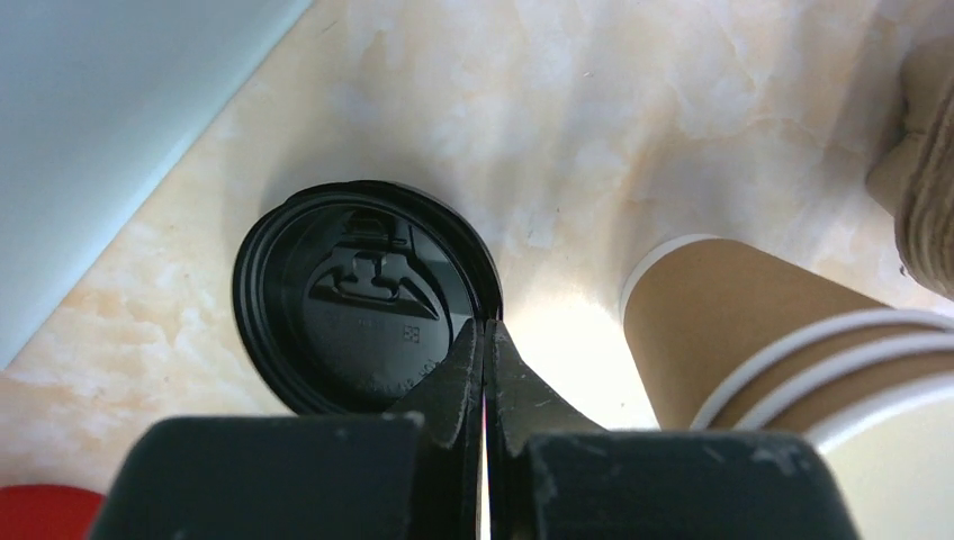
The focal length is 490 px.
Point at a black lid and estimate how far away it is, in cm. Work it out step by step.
Pixel: (366, 276)
Edge pixels: (256, 367), (452, 211)
Span in pixels = √((452 - 256)² + (367 - 211)²) = 251 px
True span ≈ 8.9 cm
Depth = focal length · true span / span in pixels = 490 · 8.9 / 251 = 17.4 cm
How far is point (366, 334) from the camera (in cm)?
17.4
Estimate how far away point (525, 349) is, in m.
0.220
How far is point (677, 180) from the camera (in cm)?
19.3
